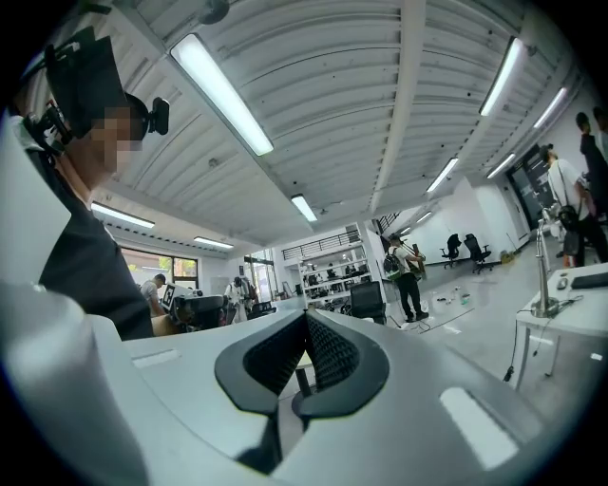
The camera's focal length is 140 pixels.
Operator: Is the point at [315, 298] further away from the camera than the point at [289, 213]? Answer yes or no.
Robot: Yes.
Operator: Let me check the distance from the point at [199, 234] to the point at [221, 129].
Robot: ~11.1 feet.
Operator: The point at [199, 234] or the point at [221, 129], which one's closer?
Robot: The point at [221, 129].
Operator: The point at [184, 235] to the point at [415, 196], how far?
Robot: ~23.5 feet.
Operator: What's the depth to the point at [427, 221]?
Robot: ~16.1 feet.
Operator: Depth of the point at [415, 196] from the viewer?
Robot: ~12.9 feet.
